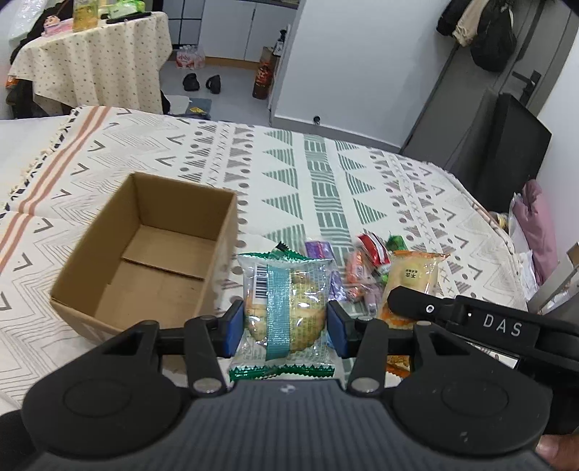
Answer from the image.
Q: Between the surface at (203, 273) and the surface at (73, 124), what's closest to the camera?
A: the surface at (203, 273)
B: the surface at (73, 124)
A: A
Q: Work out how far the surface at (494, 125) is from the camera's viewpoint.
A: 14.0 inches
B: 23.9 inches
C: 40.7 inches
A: B
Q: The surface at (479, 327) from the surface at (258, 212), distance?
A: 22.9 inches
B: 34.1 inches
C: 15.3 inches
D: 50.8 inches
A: C
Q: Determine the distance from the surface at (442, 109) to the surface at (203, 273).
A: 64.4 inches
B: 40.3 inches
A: A
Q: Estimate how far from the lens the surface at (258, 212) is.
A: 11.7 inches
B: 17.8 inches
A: B
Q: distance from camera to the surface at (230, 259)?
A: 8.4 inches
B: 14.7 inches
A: B
